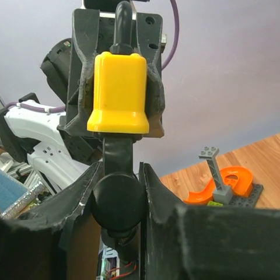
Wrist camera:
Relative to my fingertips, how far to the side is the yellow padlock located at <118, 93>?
0.2 centimetres right
